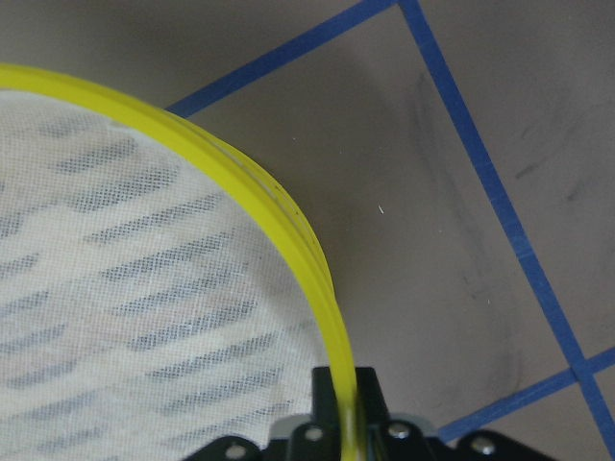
Operator: Is it the spot at (84, 287) or the spot at (373, 198) that's closer to the camera?
Robot: the spot at (84, 287)
Operator: Distance of the spot at (590, 408) from the lens? Roughly is fine.
Robot: 26 centimeters
Operator: what is distance of the spot at (168, 90) to the camera
Roughly is fine.
Robot: 25 centimeters
